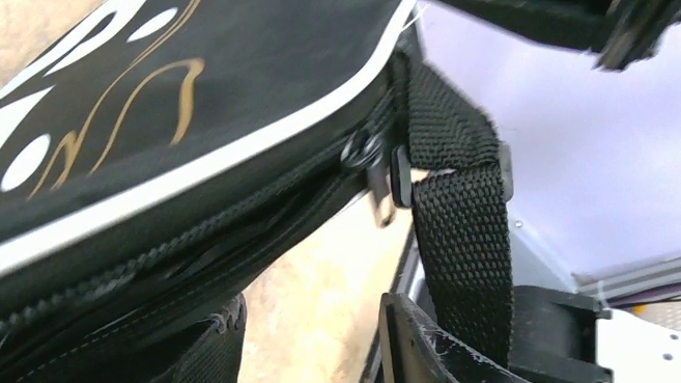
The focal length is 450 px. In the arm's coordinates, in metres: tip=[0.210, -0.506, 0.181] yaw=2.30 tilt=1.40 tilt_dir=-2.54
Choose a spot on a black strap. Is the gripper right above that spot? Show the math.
Black strap: at (459, 208)
Going straight down, the gripper lands at: (322, 303)
Offset right in the picture ≈ -0.010 m (as if seen from straight overhead; perspective puts the point's pixel right of the landing spot)
Offset up in the picture ≈ -0.002 m
Picture right, in the arm's axes = (cos(yaw), sin(yaw)) = (cos(2.30), sin(2.30)) = (-0.666, 0.746)
Picture up, in the arm's axes = (-sin(yaw), cos(yaw)) = (-0.746, -0.666)
Move = offset right × picture right + offset up × picture up = -0.010 × (-0.666, 0.746) + (-0.002) × (-0.746, -0.666) = (0.008, -0.006) m
Goal = tip + move = (0.210, -0.506) + (0.008, -0.006) = (0.218, -0.512) m
Distance to move = √(0.008² + (-0.006)²) = 0.010 m
Lined up (within 0.02 m)? 0.010 < 0.02, so yes
